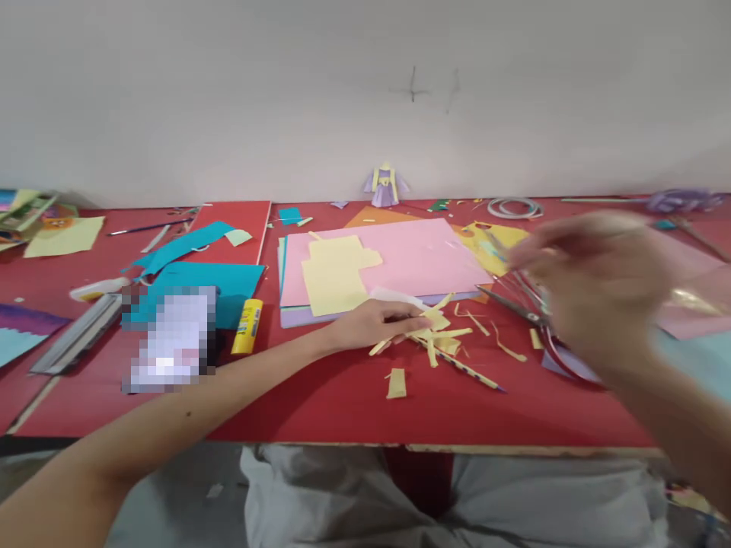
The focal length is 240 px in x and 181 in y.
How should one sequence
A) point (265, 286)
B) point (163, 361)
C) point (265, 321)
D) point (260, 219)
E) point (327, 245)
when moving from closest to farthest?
point (163, 361) < point (265, 321) < point (265, 286) < point (327, 245) < point (260, 219)

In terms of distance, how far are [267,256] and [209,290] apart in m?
0.129

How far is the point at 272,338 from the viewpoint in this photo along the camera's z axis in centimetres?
32.0

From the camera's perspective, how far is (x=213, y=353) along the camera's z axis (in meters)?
0.281

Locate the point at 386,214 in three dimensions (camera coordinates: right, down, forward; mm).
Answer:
(43, -169, 511)

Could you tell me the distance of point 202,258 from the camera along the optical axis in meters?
0.404

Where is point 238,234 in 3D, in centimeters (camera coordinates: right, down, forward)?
(-24.9, -10.3, 44.8)

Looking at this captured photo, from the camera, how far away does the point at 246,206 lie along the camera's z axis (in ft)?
1.719

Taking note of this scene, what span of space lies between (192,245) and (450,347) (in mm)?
481

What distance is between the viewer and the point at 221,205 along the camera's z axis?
520 millimetres

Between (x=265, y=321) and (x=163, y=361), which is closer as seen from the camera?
(x=163, y=361)

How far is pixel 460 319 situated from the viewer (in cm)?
34.7

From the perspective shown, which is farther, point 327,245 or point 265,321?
point 327,245

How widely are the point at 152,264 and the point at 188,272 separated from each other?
0.262 feet

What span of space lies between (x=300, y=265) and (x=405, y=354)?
243 millimetres

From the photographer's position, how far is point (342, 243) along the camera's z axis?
44.1cm

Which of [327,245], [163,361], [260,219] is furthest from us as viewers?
[260,219]

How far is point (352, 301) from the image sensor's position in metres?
0.353

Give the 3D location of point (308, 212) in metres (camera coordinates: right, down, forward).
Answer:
(-0.127, -0.180, 0.517)

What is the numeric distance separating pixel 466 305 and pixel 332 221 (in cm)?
32.5

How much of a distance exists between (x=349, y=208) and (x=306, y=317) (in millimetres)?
342

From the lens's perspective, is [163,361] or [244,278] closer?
[163,361]

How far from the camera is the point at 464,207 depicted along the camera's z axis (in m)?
0.538
